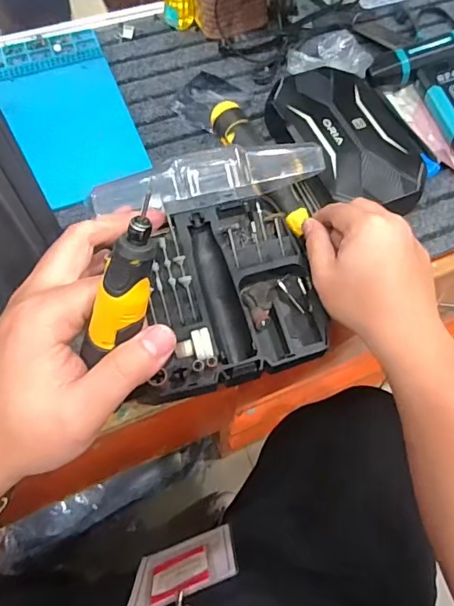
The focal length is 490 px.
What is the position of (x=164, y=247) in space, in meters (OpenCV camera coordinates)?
(-0.054, -0.052, 0.437)

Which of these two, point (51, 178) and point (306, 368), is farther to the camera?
point (306, 368)

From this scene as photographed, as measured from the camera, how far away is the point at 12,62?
22.33 inches

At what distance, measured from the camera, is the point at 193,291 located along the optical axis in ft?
1.40

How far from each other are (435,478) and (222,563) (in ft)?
0.65

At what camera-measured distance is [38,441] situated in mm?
255

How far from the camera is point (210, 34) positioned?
0.59 meters

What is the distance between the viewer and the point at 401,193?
0.45m

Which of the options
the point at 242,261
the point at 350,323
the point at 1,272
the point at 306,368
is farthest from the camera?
the point at 306,368

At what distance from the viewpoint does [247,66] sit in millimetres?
576

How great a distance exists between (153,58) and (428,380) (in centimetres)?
48.5

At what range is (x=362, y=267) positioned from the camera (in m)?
0.37

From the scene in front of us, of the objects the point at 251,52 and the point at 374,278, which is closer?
the point at 374,278

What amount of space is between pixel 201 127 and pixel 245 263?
18.8 centimetres

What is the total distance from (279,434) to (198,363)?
1.098 ft

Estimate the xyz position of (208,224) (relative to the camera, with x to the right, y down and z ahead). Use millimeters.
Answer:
(-16, -77, 459)

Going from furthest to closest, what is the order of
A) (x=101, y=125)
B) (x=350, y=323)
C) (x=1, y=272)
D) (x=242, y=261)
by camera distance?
(x=101, y=125) > (x=242, y=261) > (x=350, y=323) > (x=1, y=272)

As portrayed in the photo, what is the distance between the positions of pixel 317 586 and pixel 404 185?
389mm

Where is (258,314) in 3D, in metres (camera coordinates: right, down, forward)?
(0.028, 0.007, 0.428)

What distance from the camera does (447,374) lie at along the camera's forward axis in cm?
35.1

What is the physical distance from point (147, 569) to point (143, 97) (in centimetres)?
49.3

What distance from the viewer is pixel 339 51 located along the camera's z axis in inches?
23.03

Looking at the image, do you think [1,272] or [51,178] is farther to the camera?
[51,178]
